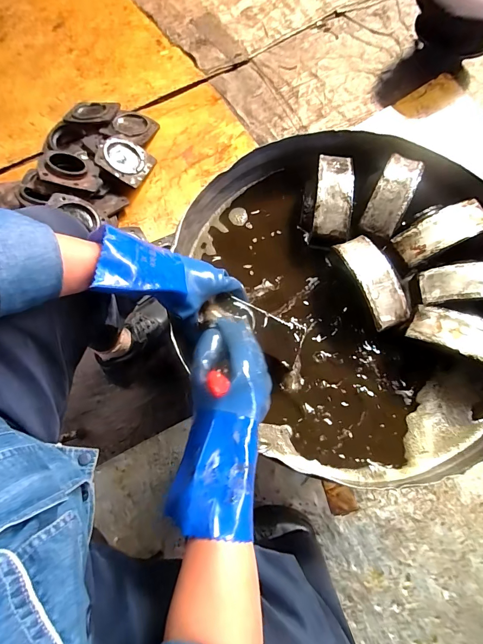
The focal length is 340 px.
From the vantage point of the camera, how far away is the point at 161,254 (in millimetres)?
452

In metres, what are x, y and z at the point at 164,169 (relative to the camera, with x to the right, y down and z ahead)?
(-0.266, -0.528, 1.162)

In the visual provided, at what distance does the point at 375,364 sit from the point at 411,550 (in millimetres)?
497

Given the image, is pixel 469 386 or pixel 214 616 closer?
pixel 214 616

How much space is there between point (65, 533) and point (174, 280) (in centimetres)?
30.0

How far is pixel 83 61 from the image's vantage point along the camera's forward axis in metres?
1.46

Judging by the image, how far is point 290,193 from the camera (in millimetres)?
661

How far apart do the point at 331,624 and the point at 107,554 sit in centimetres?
27.1

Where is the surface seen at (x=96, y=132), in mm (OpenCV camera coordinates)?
(-515, -673, 1190)

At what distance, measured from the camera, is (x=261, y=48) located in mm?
1396

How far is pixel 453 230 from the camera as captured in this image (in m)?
0.54

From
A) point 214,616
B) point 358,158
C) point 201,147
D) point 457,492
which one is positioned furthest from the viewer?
point 201,147

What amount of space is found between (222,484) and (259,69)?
154.0 cm

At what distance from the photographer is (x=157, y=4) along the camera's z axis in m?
1.64

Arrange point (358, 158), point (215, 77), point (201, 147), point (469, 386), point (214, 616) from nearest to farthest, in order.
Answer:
1. point (214, 616)
2. point (469, 386)
3. point (358, 158)
4. point (201, 147)
5. point (215, 77)

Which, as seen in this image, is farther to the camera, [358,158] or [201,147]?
[201,147]

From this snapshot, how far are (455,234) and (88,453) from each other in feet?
2.11

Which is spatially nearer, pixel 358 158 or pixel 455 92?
pixel 358 158

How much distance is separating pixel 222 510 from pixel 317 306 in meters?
0.37

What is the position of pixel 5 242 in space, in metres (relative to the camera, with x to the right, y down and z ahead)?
(-0.242, -0.081, 0.343)

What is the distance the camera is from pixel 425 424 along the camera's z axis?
0.51 m

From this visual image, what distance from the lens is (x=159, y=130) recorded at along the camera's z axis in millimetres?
1224

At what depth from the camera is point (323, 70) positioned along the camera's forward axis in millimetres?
1294
